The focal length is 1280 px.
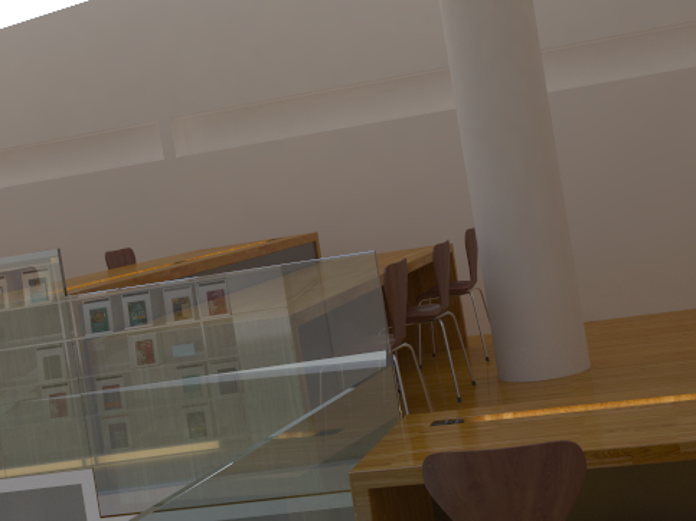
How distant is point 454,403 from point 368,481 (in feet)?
7.16

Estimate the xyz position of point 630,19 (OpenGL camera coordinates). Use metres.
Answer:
(1.64, 1.40, -7.45)

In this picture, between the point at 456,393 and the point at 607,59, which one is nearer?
the point at 456,393

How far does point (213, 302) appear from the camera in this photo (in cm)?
428

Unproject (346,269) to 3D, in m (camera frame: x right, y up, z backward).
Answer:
(-0.01, -0.03, -4.19)

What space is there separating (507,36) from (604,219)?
2.12m

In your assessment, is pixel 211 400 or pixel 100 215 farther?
pixel 100 215

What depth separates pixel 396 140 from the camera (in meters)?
7.85

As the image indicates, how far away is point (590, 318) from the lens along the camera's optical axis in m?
7.66

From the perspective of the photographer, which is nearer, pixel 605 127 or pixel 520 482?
pixel 520 482

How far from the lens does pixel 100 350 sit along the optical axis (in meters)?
4.36

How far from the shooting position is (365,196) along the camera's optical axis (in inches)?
312

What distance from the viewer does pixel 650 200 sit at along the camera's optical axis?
24.6 feet

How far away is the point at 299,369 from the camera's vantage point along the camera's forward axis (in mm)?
4240

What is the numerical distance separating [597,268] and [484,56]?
225cm

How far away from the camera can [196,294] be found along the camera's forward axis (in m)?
4.28

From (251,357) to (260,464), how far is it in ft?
3.87

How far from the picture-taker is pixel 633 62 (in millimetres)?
7677

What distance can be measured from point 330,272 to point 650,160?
3813mm

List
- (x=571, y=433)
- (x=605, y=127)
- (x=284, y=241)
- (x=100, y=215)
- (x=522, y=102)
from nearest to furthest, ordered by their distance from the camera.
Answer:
1. (x=571, y=433)
2. (x=522, y=102)
3. (x=284, y=241)
4. (x=605, y=127)
5. (x=100, y=215)

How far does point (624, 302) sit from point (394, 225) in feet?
4.76

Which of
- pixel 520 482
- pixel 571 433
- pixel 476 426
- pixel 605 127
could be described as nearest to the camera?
pixel 520 482

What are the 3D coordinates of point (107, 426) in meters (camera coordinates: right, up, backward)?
(-0.83, -0.57, -4.37)
